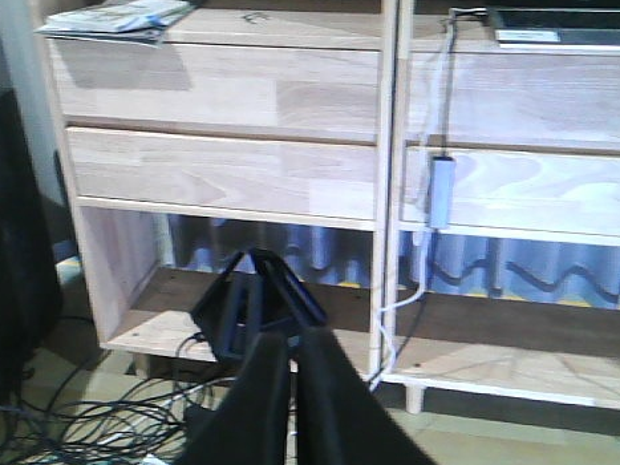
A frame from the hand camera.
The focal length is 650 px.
> What distance separates point column 315, row 215 from the camera in m? No need to be exact. Just the number.
1.15
> Tell me the distance from the camera to point column 163, row 92. (in m) No need to be exact. Just the number.
1.08
> Check whether the distance from the camera to point column 430, row 324 exceeds 2.1 meters. Reply YES or NO.
NO
> How far is point column 420, row 122 from me, looking through this camera in m? No need to be exact. Just the number.
1.03
